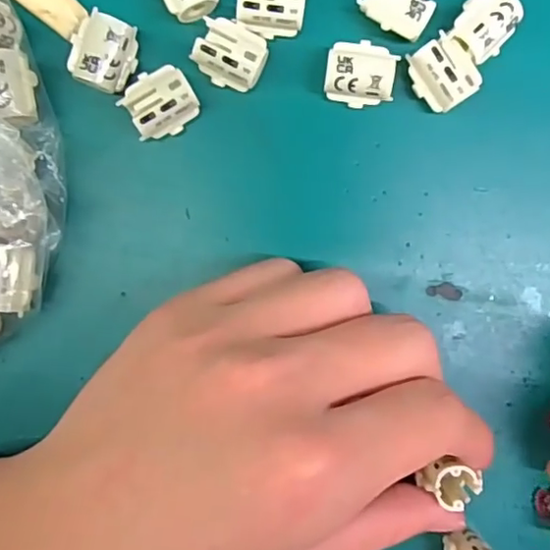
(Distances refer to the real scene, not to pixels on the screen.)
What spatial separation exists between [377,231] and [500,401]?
73 millimetres

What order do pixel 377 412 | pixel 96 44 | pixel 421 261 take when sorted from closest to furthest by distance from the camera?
pixel 377 412, pixel 96 44, pixel 421 261

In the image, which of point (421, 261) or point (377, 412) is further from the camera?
point (421, 261)

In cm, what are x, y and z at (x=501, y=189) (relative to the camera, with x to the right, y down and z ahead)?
(7.8, -3.0, 19.8)

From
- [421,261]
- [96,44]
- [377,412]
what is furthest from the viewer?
[421,261]

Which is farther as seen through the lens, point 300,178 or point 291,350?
point 300,178

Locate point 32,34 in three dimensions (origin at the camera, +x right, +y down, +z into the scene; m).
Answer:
(-0.079, -0.079, 0.189)

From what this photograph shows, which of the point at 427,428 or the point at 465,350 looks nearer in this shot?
the point at 427,428

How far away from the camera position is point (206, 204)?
198 millimetres

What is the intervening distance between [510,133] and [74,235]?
153 millimetres

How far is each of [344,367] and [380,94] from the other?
0.297 ft

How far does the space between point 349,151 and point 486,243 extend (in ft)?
0.187

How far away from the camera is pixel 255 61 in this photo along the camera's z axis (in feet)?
0.597

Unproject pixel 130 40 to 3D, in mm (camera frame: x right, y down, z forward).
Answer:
(-46, -75, 184)

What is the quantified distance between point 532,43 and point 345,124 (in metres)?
0.069

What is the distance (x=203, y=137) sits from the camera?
0.196 metres

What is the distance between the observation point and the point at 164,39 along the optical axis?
0.624ft

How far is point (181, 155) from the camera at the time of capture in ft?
0.645

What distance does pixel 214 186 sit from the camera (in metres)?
0.198

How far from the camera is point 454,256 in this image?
0.656ft

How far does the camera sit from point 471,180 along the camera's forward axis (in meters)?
0.198

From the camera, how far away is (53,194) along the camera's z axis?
19.1 centimetres

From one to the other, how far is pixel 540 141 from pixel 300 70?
3.40 inches
